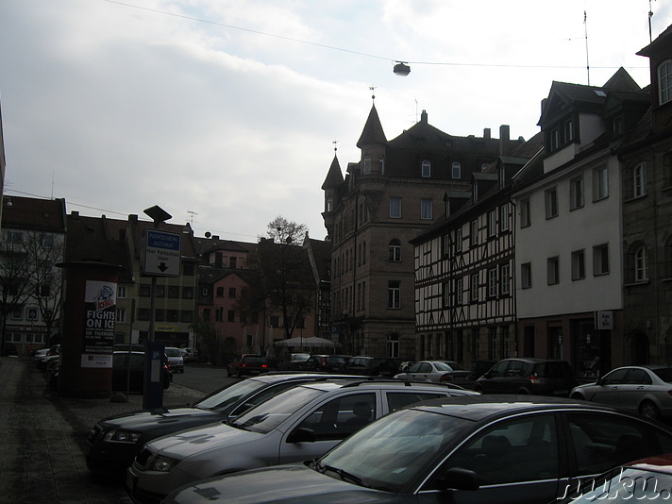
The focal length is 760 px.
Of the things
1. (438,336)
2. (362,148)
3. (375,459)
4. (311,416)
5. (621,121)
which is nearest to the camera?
(375,459)

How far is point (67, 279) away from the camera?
22727mm

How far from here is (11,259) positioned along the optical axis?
230ft

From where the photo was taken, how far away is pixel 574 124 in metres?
31.3

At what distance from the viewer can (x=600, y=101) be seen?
3111 cm

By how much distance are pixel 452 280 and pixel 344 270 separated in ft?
101

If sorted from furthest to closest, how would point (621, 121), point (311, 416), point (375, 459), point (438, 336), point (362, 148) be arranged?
point (362, 148) → point (438, 336) → point (621, 121) → point (311, 416) → point (375, 459)

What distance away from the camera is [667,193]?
25259mm

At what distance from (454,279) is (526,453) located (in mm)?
39987

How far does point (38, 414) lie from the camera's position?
1839 centimetres

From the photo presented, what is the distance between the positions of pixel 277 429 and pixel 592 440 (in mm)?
3110

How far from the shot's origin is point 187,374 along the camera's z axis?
1865 inches

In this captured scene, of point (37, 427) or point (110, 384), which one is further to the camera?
point (110, 384)

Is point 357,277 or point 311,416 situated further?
point 357,277

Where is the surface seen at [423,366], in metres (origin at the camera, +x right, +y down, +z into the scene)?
(3.71, 4.87, 32.04)

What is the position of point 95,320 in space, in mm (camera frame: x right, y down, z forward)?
(-7196, 2050, 22777)

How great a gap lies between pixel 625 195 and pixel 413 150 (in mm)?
40511

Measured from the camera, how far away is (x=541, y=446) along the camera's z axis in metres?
5.38

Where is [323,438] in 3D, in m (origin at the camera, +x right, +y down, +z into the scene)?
(-0.13, 1.85, 7.50)

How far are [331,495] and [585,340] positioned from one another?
1074 inches

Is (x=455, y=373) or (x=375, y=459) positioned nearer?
(x=375, y=459)

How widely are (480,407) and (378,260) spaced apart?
60.3 meters

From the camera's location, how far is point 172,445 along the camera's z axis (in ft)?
24.9
